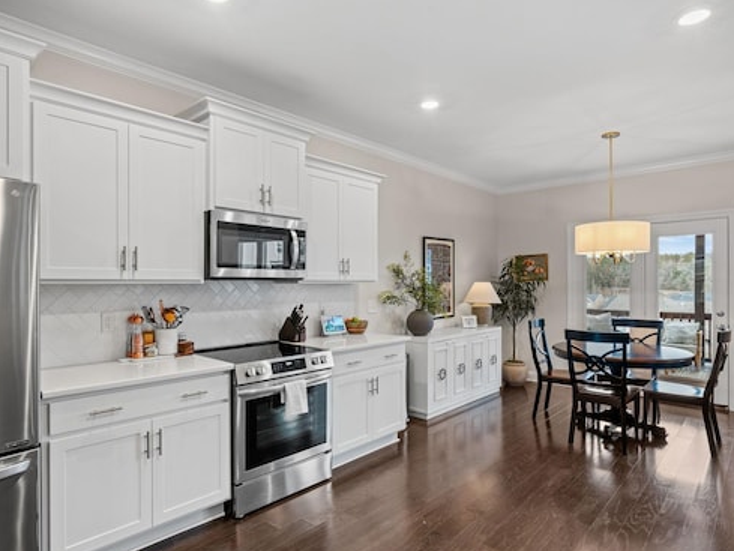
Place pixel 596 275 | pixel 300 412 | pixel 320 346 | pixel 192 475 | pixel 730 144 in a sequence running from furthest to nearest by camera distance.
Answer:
pixel 596 275 → pixel 730 144 → pixel 320 346 → pixel 300 412 → pixel 192 475

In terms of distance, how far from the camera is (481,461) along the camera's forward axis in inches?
143

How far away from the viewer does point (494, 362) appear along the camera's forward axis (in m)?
5.70

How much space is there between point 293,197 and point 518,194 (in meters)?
4.27

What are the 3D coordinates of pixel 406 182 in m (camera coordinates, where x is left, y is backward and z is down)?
(-0.43, -5.28, -1.02)

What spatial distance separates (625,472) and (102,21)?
4.41 metres

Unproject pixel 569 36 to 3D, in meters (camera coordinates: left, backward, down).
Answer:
(-1.16, -2.80, -1.36)

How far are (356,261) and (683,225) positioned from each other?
3.90 metres

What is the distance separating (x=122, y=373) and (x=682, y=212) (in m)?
5.83

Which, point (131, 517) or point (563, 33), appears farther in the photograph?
point (563, 33)

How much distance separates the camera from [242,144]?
318 cm

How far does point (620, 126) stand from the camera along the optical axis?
4.36 m

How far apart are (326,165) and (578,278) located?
3944mm

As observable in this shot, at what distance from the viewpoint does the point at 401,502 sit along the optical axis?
117 inches

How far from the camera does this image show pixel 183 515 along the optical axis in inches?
97.9

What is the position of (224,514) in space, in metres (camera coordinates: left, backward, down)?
(0.84, -2.72, 1.40)

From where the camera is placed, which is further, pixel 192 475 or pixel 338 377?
pixel 338 377

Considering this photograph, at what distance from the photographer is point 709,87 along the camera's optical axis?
11.6 feet

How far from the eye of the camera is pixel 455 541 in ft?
8.27

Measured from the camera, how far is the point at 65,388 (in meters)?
2.07

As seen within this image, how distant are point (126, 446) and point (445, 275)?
165 inches

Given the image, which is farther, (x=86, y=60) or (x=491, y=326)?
(x=491, y=326)

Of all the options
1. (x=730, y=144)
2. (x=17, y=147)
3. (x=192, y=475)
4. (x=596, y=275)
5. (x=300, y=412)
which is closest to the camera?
(x=17, y=147)
